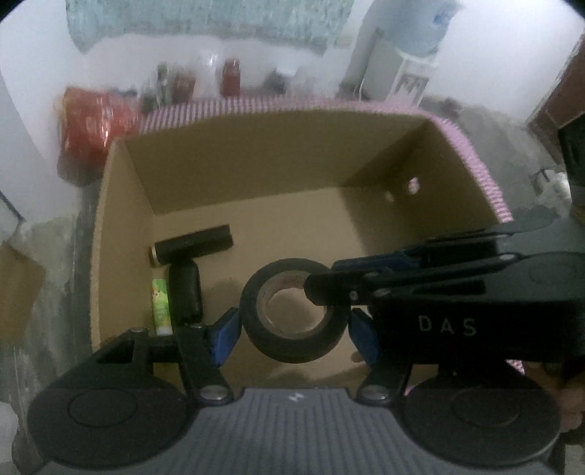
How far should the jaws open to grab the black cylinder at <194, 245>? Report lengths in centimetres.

About 2.2 centimetres

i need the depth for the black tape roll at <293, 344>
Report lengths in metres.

About 0.119 metres

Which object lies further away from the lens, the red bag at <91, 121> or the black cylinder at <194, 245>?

The red bag

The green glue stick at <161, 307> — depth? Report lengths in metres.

About 0.195 metres

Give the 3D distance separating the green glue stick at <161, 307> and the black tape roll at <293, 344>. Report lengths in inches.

About 5.2 inches

